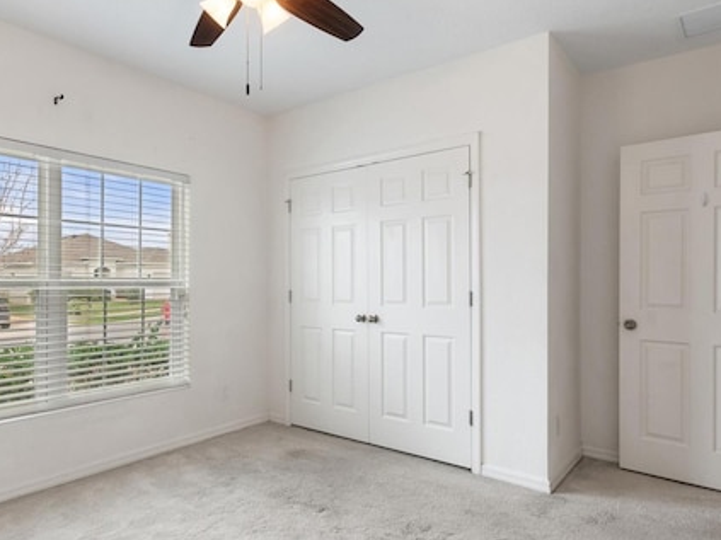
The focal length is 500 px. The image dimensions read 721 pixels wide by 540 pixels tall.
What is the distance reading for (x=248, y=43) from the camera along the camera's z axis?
294cm

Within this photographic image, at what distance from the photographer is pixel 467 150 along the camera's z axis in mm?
3279

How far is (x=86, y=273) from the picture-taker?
299 cm

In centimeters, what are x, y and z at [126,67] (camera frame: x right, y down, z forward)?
(-155, -134, 320)

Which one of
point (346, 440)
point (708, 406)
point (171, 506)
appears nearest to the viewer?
point (171, 506)

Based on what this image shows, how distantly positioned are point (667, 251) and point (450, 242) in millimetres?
1261

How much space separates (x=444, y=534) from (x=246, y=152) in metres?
3.09

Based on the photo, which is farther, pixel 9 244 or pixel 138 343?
pixel 138 343

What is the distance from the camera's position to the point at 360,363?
3.75 meters

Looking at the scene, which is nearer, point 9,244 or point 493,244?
point 9,244

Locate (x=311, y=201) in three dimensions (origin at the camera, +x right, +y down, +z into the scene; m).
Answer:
(-0.41, -0.54, 4.02)

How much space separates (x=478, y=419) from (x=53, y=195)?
2931 mm

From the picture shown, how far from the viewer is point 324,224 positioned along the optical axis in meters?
3.94

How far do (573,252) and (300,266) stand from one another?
197 centimetres

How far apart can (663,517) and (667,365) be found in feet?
3.06

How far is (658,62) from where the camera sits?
11.2 ft

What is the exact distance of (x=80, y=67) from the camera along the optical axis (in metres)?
2.95

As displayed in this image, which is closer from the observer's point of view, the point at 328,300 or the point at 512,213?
the point at 512,213

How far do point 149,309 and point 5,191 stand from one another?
3.74 feet

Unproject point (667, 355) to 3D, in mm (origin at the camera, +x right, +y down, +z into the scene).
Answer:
(1827, 517, 3253)

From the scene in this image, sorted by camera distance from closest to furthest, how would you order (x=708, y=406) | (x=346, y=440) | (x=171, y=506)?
(x=171, y=506)
(x=708, y=406)
(x=346, y=440)

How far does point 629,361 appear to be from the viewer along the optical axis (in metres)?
3.36

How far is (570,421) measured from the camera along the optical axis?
337 cm
